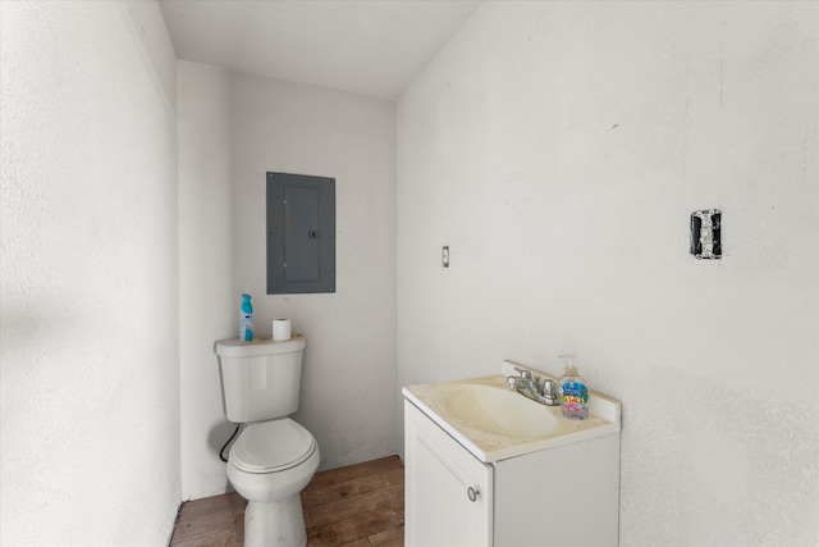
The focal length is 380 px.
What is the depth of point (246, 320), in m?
1.988
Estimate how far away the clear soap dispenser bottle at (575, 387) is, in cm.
103.6
